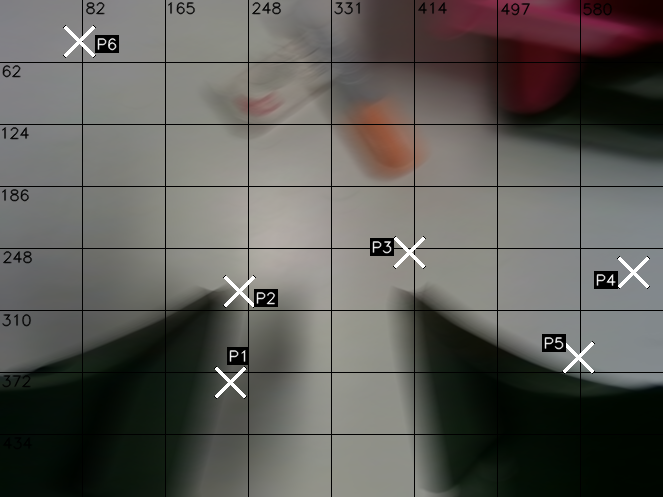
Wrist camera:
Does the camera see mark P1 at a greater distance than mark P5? no
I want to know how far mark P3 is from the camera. 25.6 cm
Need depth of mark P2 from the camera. 21.8 cm
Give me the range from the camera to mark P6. 20.1 cm
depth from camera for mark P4 32.6 cm
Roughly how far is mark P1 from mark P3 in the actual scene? 13.1 cm
